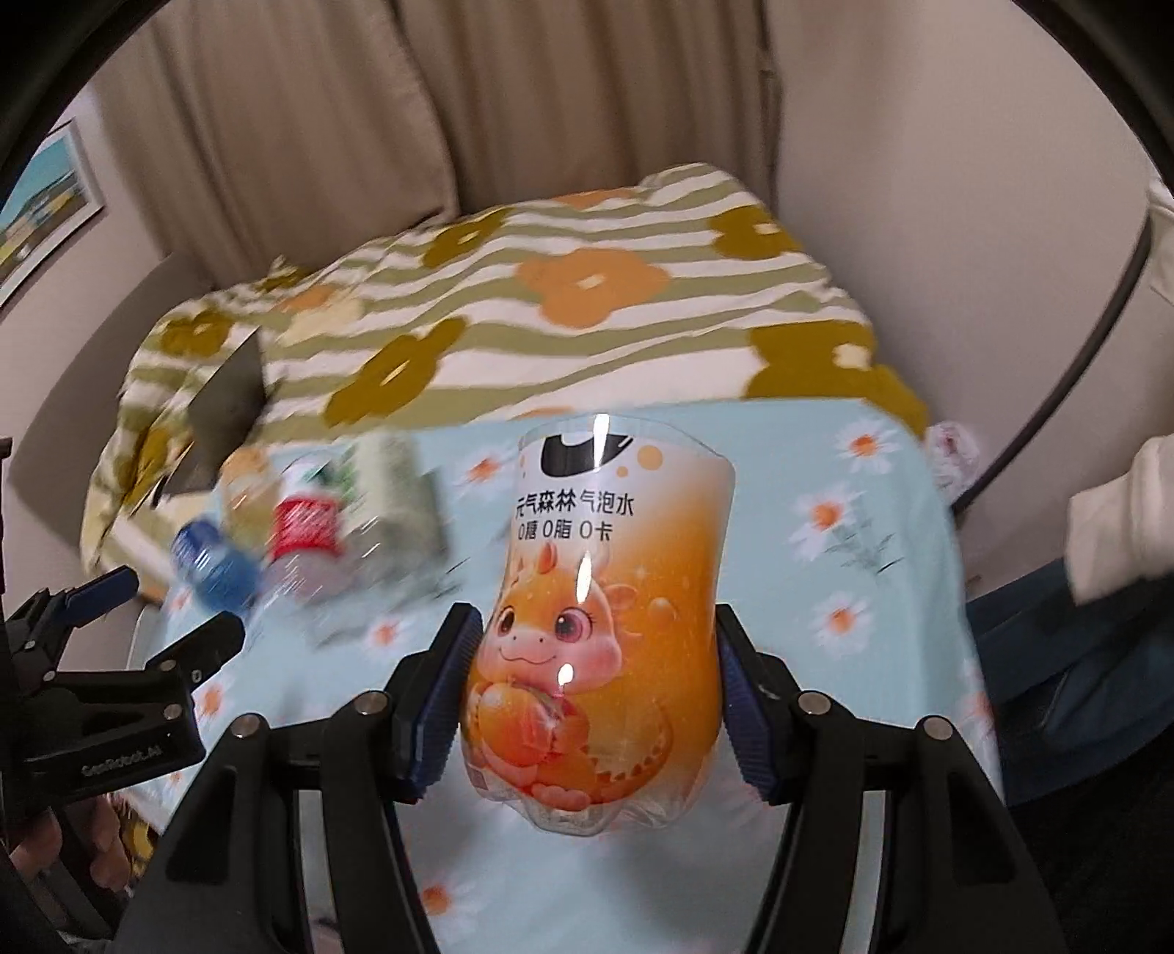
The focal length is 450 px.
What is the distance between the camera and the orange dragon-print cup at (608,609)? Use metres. roughly 0.083 m
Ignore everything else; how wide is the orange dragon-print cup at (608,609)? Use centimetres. roughly 4.9 cm
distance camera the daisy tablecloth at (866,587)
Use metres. roughly 0.240 m
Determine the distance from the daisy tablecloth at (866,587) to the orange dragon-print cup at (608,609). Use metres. roughly 0.235 m
